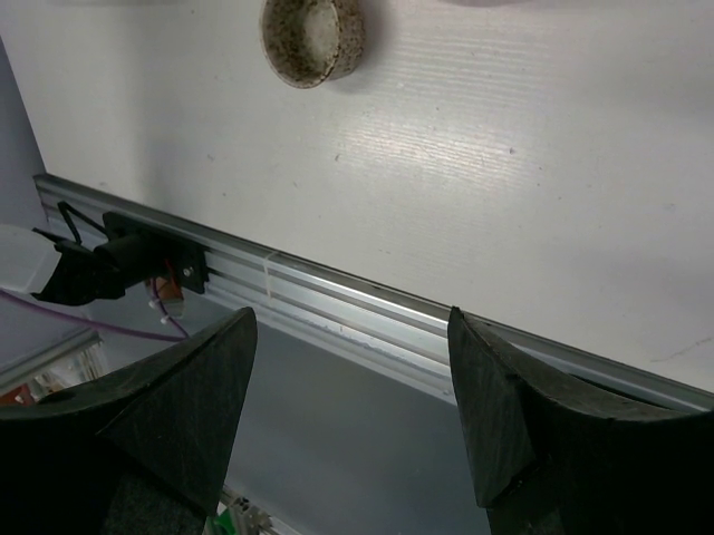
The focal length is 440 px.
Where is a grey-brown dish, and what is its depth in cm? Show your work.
Pixel: (314, 38)
Endpoints: (263, 44), (363, 44)
Size in pixels = 363 - 263 = 100 px
True size ≈ 7.4 cm
Depth = focal length × true size / size in pixels = 440 × 7.4 / 100 = 32.6 cm
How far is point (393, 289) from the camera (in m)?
0.401
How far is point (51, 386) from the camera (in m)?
1.145
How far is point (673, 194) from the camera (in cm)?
25.8
